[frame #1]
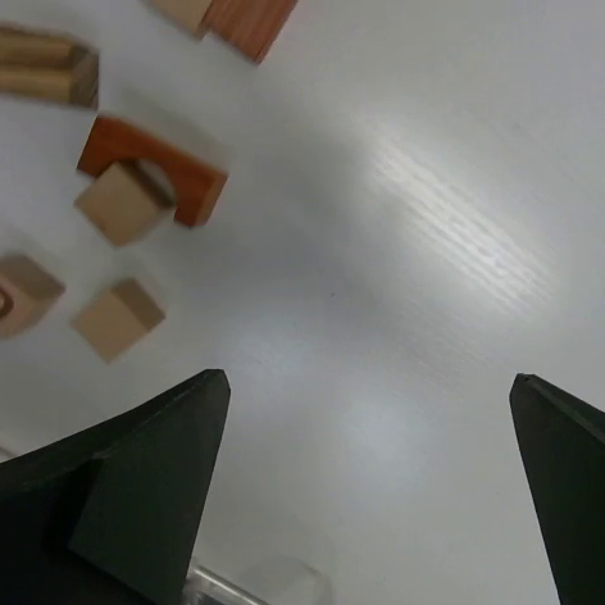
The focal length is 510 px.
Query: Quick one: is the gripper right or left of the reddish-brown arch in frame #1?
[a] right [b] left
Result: [a]
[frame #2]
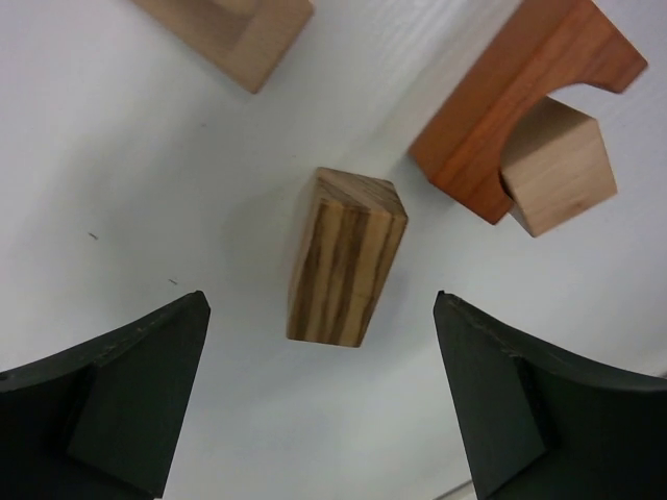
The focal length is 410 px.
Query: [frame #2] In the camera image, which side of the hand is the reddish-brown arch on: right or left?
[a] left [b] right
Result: [b]
